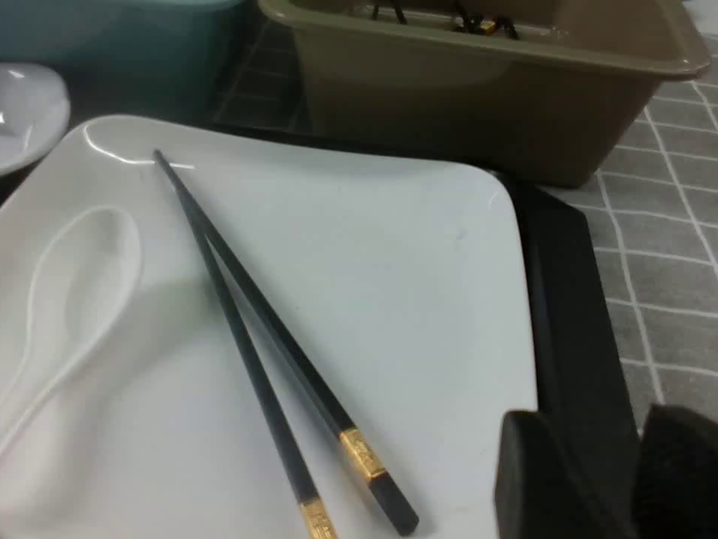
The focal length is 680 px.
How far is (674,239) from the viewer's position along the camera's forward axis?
1.218ft

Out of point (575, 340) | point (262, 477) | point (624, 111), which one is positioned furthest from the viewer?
point (624, 111)

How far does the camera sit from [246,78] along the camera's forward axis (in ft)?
1.613

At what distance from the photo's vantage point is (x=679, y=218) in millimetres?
387

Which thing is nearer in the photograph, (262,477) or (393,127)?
(262,477)

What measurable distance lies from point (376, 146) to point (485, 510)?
23.0cm

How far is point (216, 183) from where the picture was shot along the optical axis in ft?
1.223

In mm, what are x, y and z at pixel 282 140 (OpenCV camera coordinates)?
(-46, -77, 405)

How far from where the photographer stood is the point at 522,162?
0.390 meters

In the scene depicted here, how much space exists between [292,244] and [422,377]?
0.102 m

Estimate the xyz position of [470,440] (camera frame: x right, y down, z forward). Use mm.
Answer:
(43, 66, 261)

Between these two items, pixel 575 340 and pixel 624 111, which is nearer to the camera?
pixel 575 340

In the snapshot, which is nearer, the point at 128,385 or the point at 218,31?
the point at 128,385

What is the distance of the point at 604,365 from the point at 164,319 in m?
0.189

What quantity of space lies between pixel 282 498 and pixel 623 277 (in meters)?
0.207

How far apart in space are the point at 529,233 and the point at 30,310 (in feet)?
0.775

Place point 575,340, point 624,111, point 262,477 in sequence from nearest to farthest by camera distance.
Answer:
point 262,477 < point 575,340 < point 624,111

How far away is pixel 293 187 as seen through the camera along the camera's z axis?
37.6cm

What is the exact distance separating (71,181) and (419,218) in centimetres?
18.3

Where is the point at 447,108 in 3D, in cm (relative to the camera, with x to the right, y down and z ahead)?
(4.8, -8.8, 37.1)

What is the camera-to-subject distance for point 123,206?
1.158ft

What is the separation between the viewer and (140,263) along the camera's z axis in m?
0.321

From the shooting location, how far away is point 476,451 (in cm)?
25.8
